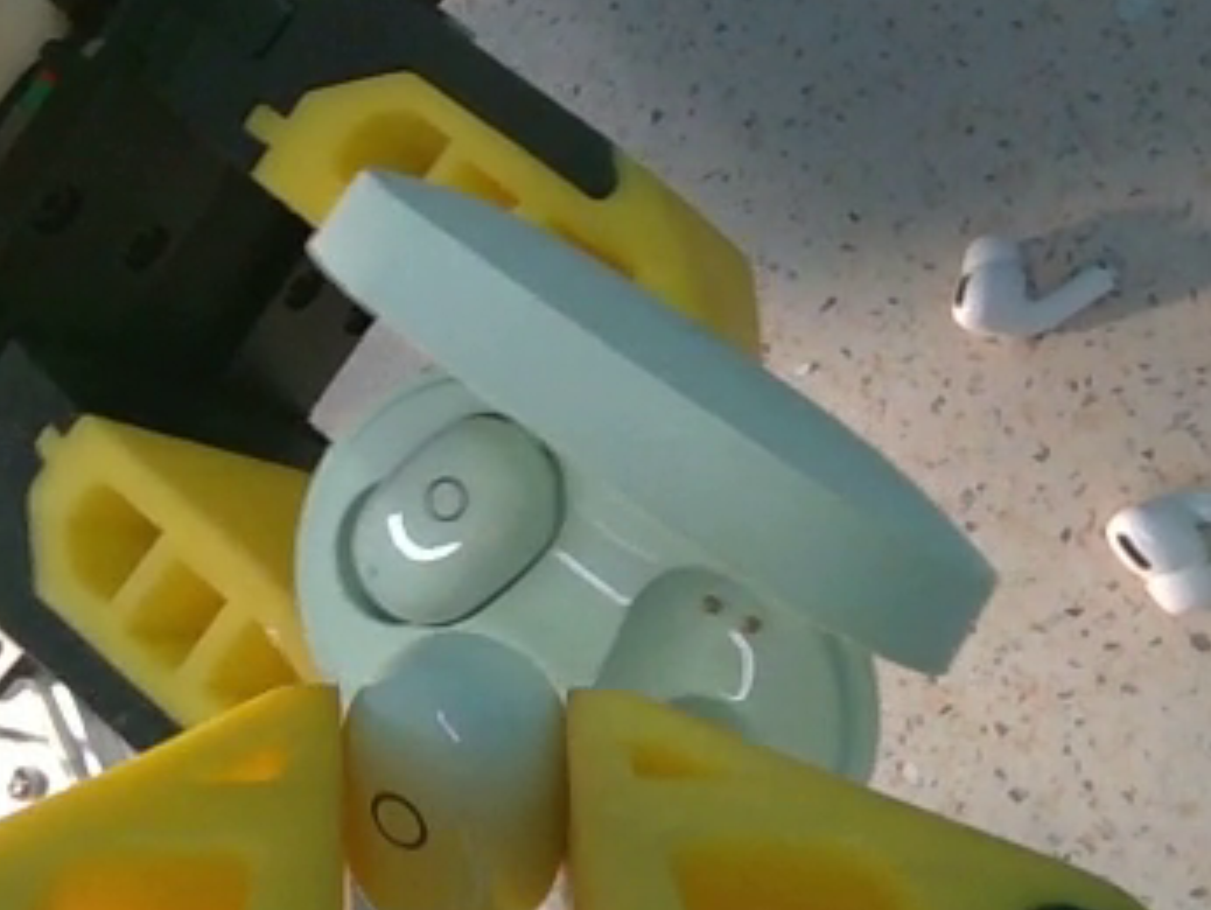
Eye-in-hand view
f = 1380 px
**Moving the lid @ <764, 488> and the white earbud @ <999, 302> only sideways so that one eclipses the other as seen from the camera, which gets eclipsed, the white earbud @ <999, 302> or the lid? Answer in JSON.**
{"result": "the white earbud"}

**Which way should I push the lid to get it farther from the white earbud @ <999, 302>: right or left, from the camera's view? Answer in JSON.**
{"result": "left"}

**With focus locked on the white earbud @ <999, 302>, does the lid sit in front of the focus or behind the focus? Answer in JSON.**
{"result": "in front of the focus"}

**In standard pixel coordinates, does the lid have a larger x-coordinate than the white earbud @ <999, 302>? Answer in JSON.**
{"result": "no"}

